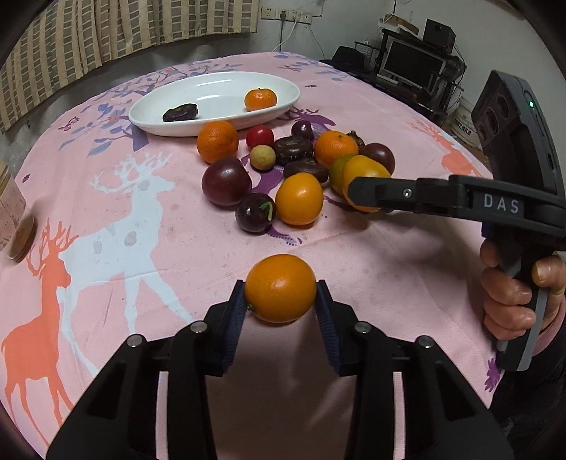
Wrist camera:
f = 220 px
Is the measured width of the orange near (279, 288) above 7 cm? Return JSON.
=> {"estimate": false}
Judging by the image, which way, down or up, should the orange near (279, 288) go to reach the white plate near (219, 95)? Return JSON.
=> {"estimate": "up"}
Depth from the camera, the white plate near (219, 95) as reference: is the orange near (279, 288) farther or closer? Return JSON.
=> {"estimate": "closer"}
